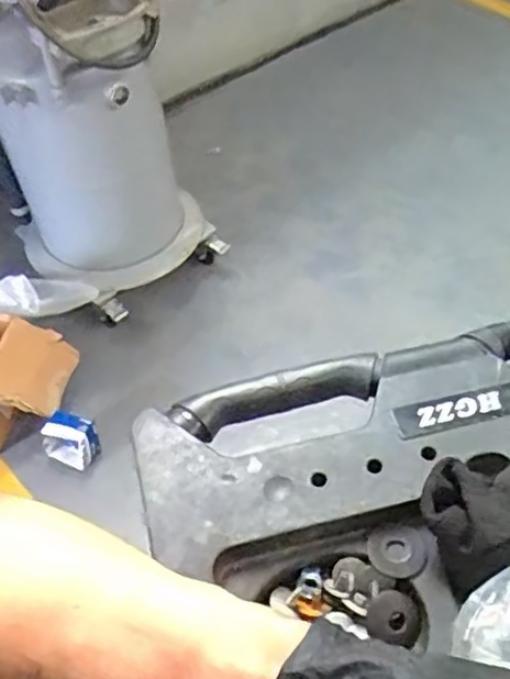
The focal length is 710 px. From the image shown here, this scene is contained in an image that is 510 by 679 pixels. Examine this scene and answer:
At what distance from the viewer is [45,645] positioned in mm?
331

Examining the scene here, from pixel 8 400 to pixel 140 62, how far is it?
30.40 inches

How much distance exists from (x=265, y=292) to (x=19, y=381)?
28.83 inches

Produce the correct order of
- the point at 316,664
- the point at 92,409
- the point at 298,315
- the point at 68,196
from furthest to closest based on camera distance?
the point at 298,315, the point at 92,409, the point at 68,196, the point at 316,664

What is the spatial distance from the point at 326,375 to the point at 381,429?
0.218ft

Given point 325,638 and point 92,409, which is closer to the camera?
point 325,638

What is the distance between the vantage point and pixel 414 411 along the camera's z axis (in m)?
0.514

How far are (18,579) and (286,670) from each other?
0.134 metres

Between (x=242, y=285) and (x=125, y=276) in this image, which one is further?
(x=242, y=285)

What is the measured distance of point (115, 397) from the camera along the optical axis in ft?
5.941

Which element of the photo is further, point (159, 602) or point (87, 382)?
point (87, 382)

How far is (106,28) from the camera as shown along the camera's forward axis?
146.7 centimetres

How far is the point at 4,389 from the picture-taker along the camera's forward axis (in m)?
1.581

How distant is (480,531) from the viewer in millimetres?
434

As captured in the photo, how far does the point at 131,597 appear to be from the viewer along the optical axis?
0.342 meters

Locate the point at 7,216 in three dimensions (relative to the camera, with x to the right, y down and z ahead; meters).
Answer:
(-0.743, -0.366, 2.204)

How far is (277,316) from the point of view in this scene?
200.3cm

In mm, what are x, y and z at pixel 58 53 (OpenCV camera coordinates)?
(-371, -542, 1404)

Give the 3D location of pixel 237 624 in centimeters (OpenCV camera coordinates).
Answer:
(-0.8, 13.9, 34.0)

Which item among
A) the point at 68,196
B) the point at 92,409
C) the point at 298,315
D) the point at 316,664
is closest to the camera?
the point at 316,664

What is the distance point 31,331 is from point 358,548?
4.331ft

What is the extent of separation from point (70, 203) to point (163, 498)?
49.15 inches

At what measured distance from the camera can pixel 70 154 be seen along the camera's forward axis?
1.497 meters
